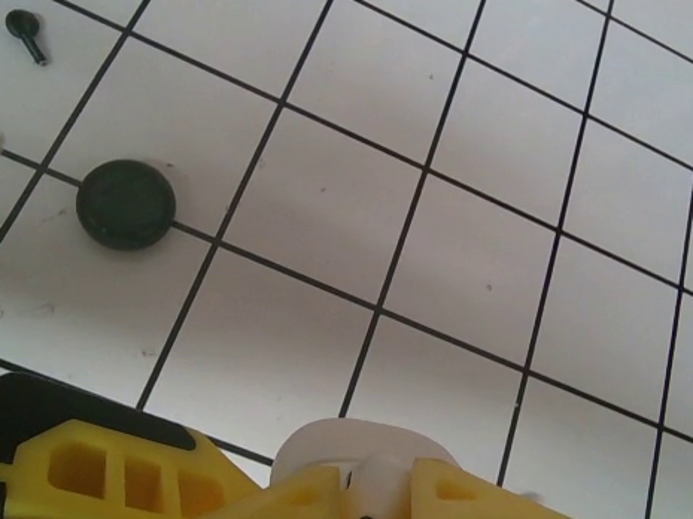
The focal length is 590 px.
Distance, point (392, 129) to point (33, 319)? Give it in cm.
23.5 centimeters.
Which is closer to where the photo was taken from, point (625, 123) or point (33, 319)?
Point (33, 319).
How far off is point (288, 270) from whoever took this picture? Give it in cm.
33.7 centimeters.
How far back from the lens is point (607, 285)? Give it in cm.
38.8 centimeters.
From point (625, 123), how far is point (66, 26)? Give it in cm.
38.3 centimeters.
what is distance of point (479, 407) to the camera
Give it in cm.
34.0 centimeters.
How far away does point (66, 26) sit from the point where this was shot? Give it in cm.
34.9 centimeters.
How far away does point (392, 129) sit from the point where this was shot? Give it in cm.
38.3 centimeters.
